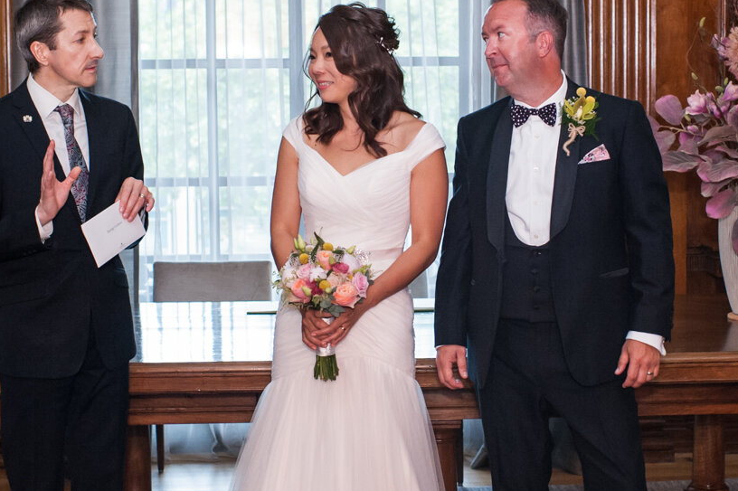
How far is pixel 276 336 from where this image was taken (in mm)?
3496

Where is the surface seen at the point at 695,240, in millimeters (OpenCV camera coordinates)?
(1436, -20, 5429)

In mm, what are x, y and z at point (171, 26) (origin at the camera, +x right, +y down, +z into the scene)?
(-836, -933, 5378)

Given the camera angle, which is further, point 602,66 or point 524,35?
point 602,66

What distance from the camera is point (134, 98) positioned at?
17.4 feet

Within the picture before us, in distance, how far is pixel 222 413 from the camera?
377cm

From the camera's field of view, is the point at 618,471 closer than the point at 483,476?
Yes

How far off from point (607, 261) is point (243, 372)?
1127 mm

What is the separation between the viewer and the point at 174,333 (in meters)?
4.27

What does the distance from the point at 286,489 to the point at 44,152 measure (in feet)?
3.58

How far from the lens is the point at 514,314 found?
328 cm

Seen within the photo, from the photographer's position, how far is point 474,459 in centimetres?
548

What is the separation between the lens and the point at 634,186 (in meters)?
3.23

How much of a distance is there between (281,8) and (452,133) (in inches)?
35.6

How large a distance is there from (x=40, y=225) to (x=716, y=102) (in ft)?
7.61

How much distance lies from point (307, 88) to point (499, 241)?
2.33 metres

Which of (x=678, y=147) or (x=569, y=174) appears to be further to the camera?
(x=678, y=147)

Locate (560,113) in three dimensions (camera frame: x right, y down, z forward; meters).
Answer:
(0.51, -0.35, 3.29)

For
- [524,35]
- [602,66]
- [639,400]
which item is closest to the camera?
[524,35]

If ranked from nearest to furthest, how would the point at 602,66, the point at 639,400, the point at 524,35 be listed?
the point at 524,35, the point at 639,400, the point at 602,66

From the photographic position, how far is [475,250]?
11.0 ft

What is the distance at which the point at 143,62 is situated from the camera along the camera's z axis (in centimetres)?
540

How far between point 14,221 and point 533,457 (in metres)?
1.49
